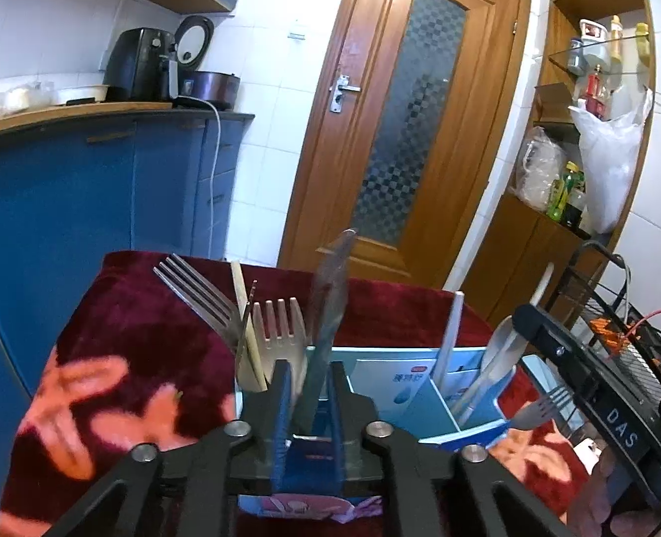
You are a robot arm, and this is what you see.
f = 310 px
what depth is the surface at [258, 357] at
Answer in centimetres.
About 11.5 centimetres
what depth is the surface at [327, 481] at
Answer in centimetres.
About 11.8 centimetres
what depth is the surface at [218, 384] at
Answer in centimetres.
About 23.8 centimetres
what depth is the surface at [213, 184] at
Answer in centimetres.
About 115.7 centimetres
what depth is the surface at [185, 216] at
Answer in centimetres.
About 100.1 centimetres
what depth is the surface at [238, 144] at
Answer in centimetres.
About 129.0 centimetres
